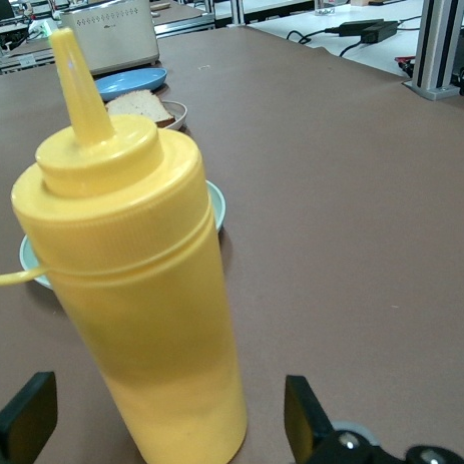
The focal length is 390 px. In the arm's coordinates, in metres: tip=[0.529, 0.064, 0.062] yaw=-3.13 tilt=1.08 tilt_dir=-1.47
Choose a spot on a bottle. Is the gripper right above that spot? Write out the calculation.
Bottle: pixel (113, 210)
Going straight down, the gripper lands at: (174, 383)
Error right in the picture ≈ 0.005 m (as if seen from straight overhead; perspective puts the point's pixel left of the landing spot)
Error up in the picture ≈ -0.011 m (as if seen from straight overhead; perspective puts the point's pixel above the landing spot)
Picture right, in the arm's axes = (cos(yaw), sin(yaw)) = (cos(-3.13), sin(-3.13)) = (-1.000, -0.012)
Picture up, in the arm's axes = (-sin(yaw), cos(yaw)) = (0.012, -1.000)
Move = error right · picture right + error up · picture up = 0.005 · (-1.000, -0.012) + (-0.011) · (0.012, -1.000) = (-0.005, 0.011) m
New position = tip + move = (0.529, 0.064) + (-0.005, 0.011) = (0.524, 0.075) m
Distance to move = √((-0.005)² + 0.011²) = 0.012 m
Lined up (within 0.02 m)? 0.012 < 0.02, so yes
